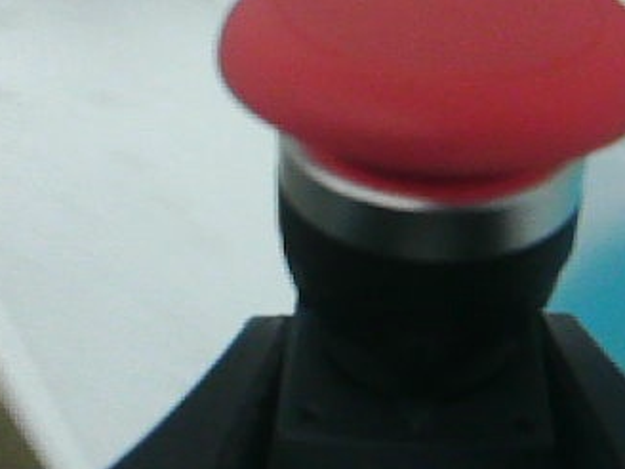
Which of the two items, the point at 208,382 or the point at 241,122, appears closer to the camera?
the point at 208,382

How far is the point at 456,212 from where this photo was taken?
0.085m

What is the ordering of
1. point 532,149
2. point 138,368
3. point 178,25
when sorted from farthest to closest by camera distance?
point 178,25 > point 138,368 > point 532,149

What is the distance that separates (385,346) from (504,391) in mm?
14

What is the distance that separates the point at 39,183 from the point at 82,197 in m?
0.016

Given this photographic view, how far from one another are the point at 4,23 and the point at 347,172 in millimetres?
318

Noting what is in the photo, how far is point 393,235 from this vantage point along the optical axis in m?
0.086

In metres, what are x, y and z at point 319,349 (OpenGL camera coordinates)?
(0.001, -0.012, -0.101)

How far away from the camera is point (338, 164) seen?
8.5cm

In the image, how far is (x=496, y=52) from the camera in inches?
3.29

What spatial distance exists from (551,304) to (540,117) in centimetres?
31.1

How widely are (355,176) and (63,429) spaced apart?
0.293 meters

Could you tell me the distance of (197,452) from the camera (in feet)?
0.274

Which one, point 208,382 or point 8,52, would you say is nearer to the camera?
point 208,382

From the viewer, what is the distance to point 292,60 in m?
0.084

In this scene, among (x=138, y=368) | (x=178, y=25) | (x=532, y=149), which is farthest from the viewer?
(x=178, y=25)

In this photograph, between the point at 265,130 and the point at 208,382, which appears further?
the point at 265,130

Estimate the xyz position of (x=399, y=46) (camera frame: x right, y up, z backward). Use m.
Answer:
(0.008, 0.017, -0.084)

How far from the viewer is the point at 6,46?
0.369m

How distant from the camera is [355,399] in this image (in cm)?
9.6

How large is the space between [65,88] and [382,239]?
0.308 meters

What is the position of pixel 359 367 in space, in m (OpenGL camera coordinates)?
(0.005, -0.013, -0.097)

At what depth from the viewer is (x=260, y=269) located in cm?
37.5
